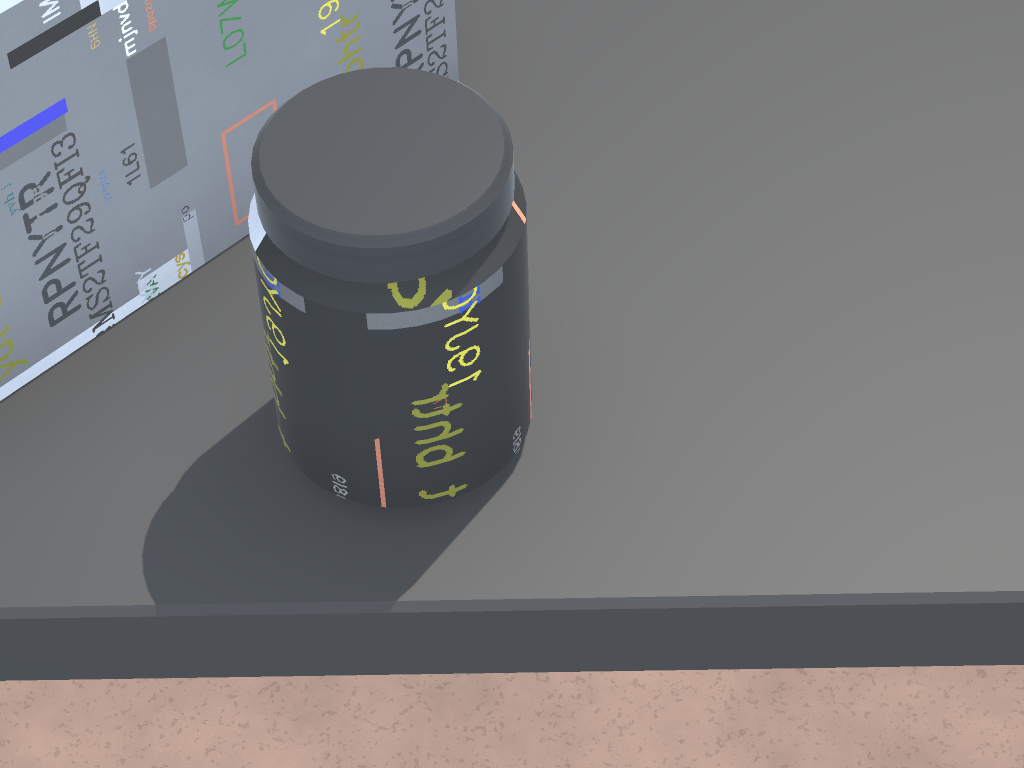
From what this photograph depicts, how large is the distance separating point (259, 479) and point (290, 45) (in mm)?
115

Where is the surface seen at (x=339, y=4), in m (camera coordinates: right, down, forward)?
(-0.045, -0.100, 0.632)

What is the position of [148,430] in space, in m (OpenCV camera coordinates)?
(-0.093, 0.012, 0.612)

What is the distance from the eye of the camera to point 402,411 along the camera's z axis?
0.558 meters

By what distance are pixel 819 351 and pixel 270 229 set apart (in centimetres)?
16.2

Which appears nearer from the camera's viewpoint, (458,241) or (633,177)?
(458,241)

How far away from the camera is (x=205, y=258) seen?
64.8 cm

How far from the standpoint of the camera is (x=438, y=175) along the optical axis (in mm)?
533

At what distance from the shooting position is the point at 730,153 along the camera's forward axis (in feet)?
2.211

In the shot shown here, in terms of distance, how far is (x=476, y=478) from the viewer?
1.923 feet

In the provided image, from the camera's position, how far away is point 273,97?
2.075 ft

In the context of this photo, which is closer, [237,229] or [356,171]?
[356,171]

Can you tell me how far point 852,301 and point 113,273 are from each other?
19.4 centimetres

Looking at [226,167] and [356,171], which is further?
[226,167]

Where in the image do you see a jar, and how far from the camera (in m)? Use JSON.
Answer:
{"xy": [393, 285], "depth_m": 0.533}

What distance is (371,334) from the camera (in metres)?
0.539

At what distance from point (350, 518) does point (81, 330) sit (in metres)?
0.094

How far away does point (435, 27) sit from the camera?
26.28 inches
